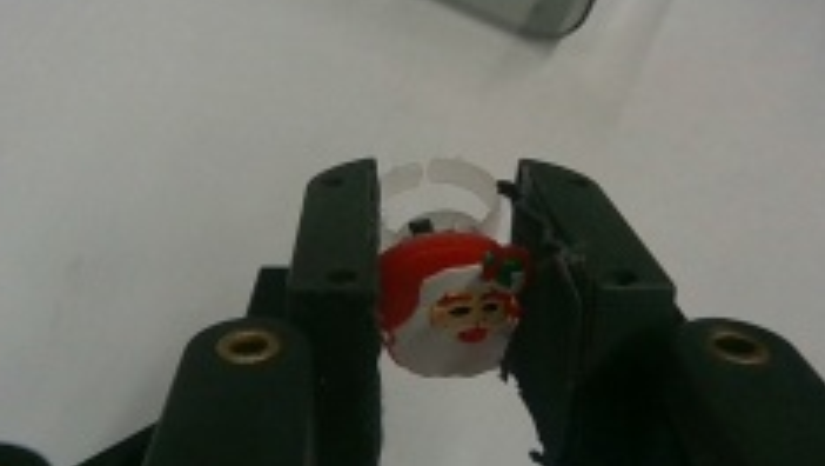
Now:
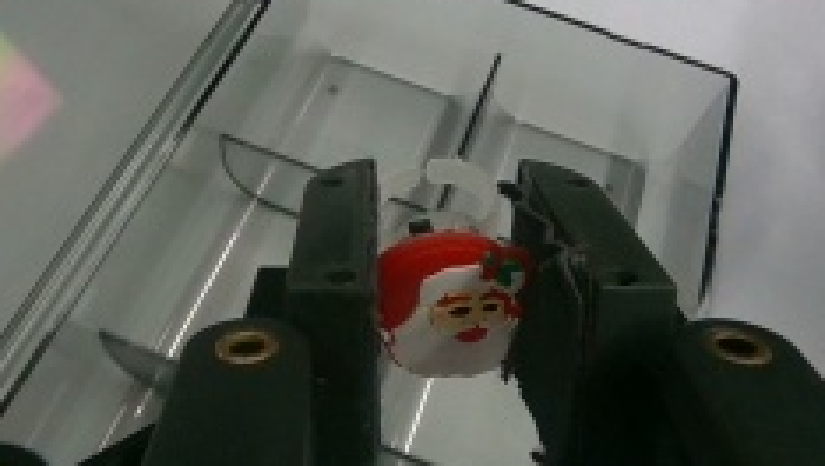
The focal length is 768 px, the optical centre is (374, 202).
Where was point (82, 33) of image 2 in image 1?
out of view
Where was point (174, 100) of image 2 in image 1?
out of view
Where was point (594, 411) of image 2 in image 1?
on the gripper
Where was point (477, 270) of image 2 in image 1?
moved
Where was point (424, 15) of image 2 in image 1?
out of view
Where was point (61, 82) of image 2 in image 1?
out of view
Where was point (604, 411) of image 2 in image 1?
on the gripper
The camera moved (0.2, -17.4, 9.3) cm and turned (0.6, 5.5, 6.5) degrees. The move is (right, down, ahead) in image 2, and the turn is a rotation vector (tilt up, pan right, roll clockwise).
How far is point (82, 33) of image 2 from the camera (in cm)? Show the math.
Same point in image 1: out of view, so can't triangulate
Estimated depth ≈ 24.2 cm
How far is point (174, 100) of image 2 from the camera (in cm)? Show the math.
Same point in image 1: out of view, so can't triangulate
Estimated depth ≈ 17.8 cm
